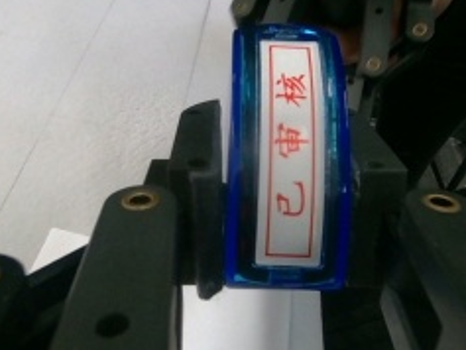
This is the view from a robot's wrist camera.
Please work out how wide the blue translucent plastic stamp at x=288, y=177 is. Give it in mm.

approximately 24 mm

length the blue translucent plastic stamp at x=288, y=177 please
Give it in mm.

approximately 56 mm

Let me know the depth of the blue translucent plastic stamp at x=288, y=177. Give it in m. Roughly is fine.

approximately 0.09 m

